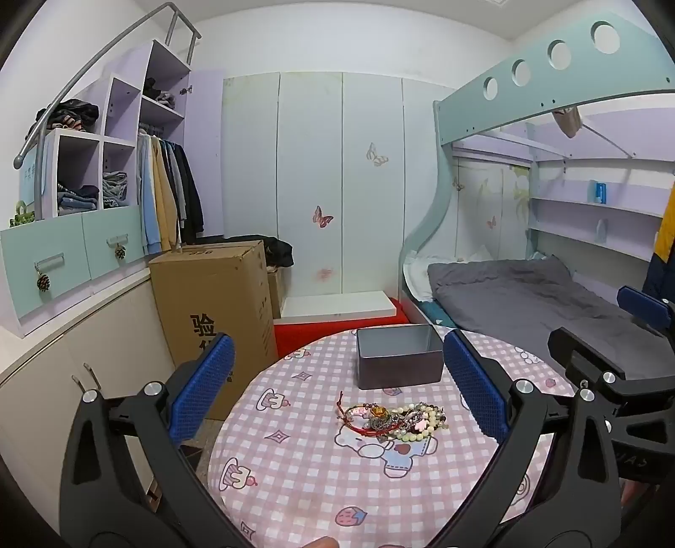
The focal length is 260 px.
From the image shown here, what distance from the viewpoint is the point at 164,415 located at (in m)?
0.056

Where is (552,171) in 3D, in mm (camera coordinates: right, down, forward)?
(1586, -653, 1367)

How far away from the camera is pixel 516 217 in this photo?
5.362ft

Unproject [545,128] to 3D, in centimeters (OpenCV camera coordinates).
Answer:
(155.2, -99.1, 131.0)

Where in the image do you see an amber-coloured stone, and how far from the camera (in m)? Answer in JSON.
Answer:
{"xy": [378, 410], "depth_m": 0.281}

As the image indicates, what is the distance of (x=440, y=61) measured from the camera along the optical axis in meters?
1.363

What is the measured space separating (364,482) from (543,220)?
2073 mm

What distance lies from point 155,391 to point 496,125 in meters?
1.278

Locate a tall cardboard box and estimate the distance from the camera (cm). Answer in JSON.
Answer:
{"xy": [215, 308], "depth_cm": 88.3}

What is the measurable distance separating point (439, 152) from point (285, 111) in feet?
3.251

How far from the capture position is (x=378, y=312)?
1380 mm

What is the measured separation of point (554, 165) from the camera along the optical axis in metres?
1.337

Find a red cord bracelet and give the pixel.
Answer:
(359, 424)

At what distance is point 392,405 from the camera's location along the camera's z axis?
341 millimetres

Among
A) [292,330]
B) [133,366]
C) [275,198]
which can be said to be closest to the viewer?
[133,366]

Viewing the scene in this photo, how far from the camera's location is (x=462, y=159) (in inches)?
59.67

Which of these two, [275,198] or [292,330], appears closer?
[292,330]

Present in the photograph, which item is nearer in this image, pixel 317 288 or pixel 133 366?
pixel 133 366

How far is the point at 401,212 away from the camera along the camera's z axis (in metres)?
1.577

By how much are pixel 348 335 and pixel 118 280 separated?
906mm
